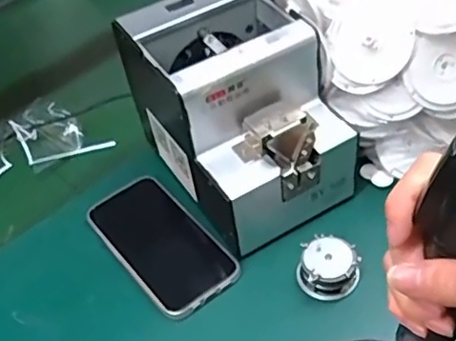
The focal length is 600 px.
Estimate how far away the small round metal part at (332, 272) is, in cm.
48.4
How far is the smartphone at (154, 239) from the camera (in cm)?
52.2
